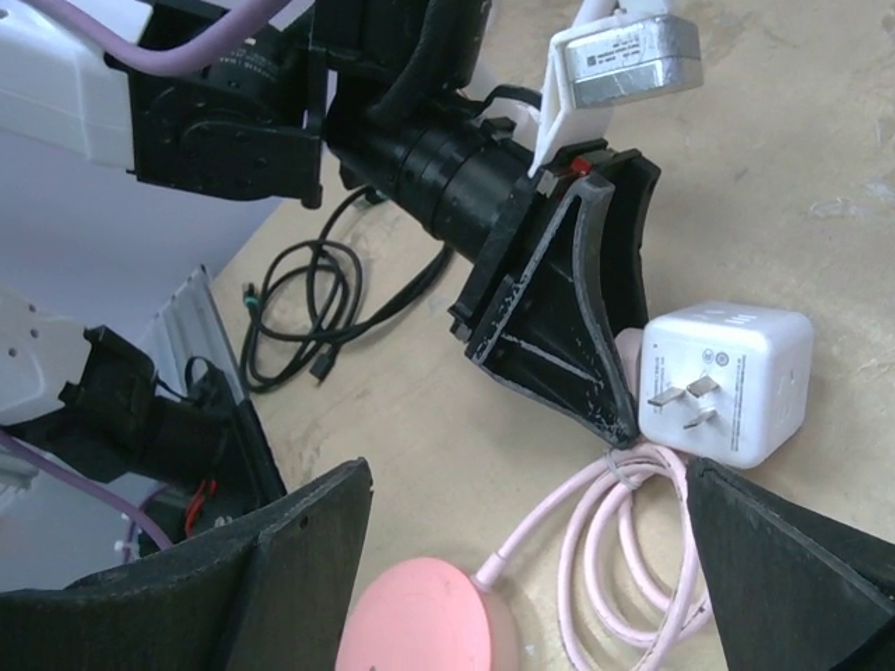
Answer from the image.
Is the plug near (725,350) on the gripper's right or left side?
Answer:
right
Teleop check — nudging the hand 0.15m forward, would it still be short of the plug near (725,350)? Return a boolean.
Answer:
false
